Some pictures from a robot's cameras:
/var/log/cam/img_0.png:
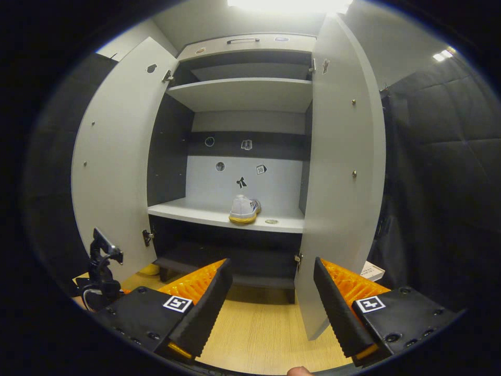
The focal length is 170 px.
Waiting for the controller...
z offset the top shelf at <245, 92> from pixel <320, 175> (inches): 7.3
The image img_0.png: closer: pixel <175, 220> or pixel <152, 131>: pixel <152, 131>
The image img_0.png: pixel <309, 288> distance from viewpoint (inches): 9.6
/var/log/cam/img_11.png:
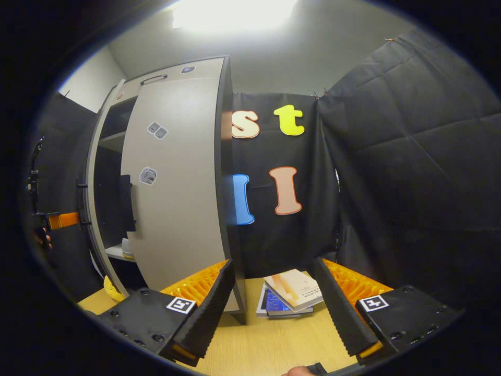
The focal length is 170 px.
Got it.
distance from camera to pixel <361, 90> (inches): 22.5
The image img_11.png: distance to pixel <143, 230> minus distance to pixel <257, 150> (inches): -24.8
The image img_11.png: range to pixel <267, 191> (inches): 37.2
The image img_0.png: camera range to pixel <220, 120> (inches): 25.8
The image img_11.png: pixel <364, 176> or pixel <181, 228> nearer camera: pixel <181, 228>
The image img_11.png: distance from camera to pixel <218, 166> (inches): 15.2
